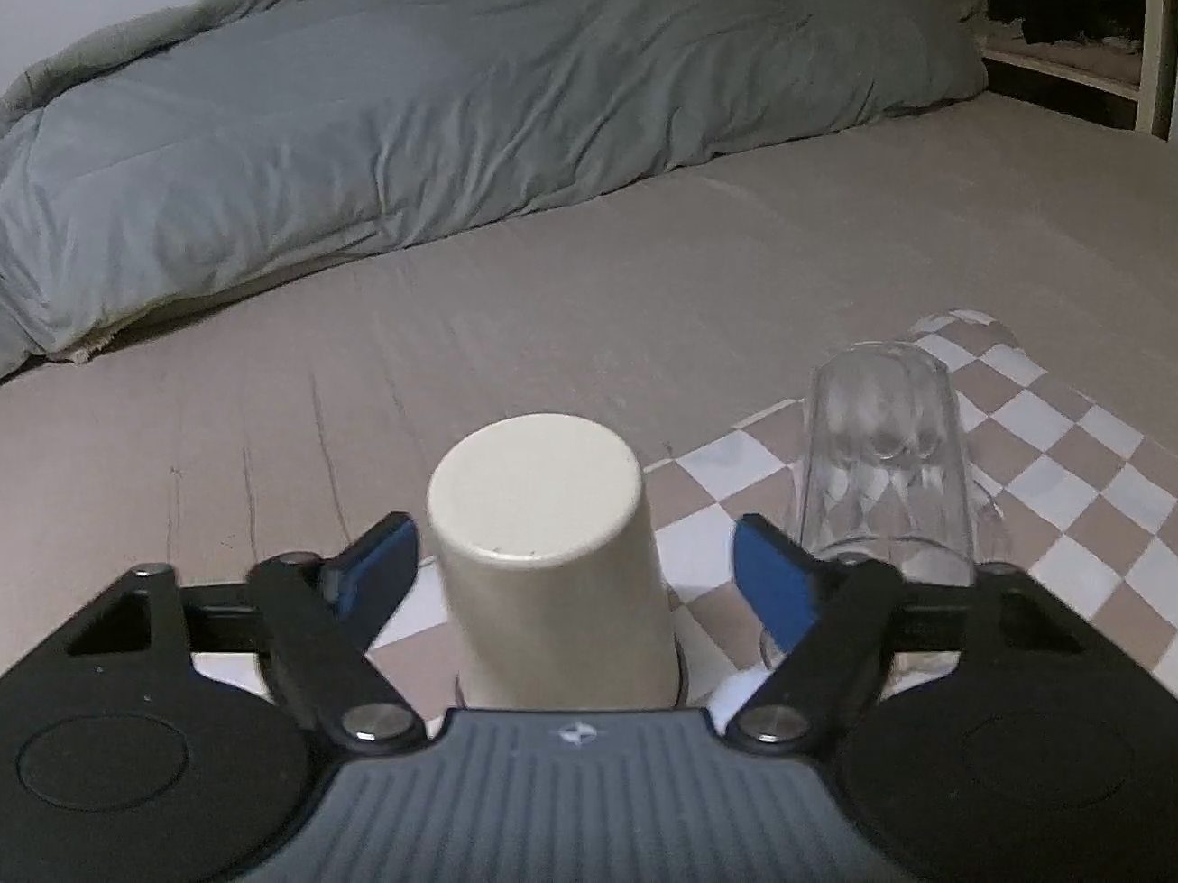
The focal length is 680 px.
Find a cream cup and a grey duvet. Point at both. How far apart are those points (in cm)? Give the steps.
Cream cup: pixel (551, 568), depth ≈ 14.5 cm
Grey duvet: pixel (443, 108), depth ≈ 76.2 cm
Gap in the image plane ≈ 38.9 cm
Depth gap = 76.2 - 14.5 = 61.7 cm
Total distance = sqrt(gap in the image plane^2 + depth gap^2) = sqrt(38.9^2 + 61.7^2) = 72.9 cm
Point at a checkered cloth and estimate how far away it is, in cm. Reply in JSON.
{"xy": [1119, 505], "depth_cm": 24.0}
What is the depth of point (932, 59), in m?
1.025
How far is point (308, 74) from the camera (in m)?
0.736
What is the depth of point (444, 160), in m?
0.762
